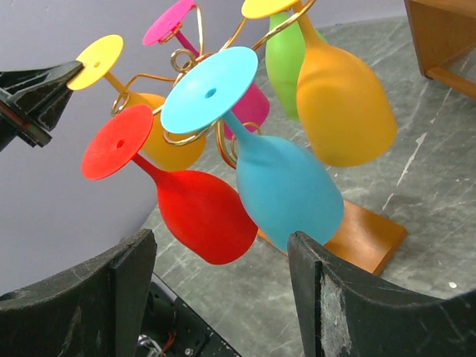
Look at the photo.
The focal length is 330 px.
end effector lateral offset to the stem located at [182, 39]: 6.0 cm left.
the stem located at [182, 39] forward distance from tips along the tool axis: 31.0 cm.
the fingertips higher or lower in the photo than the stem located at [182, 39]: Lower.
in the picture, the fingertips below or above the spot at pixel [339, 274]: Above.
